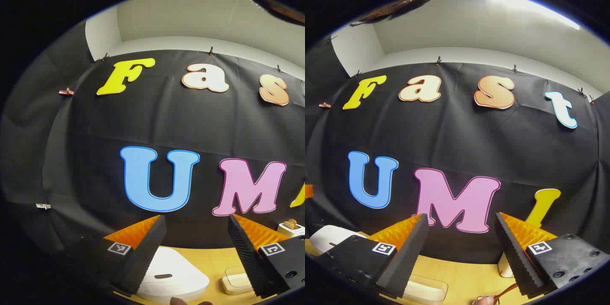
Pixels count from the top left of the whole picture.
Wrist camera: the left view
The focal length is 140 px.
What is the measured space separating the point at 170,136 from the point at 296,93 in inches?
32.01

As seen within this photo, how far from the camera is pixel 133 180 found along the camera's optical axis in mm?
574

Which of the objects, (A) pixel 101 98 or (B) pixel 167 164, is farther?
(A) pixel 101 98

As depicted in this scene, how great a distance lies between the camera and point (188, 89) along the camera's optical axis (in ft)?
1.802

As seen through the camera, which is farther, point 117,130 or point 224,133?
point 117,130

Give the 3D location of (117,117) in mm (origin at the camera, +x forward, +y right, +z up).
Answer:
(601, -171, 176)

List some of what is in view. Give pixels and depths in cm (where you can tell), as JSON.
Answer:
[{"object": "low pale box", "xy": [237, 281]}, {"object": "worktop", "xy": [215, 259]}, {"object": "white rice cooker", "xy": [175, 275]}, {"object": "small white holder", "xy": [291, 229], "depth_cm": 31.2}]

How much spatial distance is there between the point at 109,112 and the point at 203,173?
0.535m

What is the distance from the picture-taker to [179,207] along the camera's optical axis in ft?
1.746

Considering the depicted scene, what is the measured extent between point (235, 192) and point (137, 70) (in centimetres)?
84.5

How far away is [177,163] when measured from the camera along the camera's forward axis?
0.535 metres

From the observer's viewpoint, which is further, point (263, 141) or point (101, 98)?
point (101, 98)

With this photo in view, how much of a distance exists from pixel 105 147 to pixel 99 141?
1.96 inches

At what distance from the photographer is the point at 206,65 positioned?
54.5 centimetres

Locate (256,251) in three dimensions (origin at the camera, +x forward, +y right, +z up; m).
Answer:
(0.044, 0.057, -0.074)

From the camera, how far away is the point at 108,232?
648 millimetres

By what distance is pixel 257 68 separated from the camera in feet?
1.524

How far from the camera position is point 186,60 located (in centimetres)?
58.0
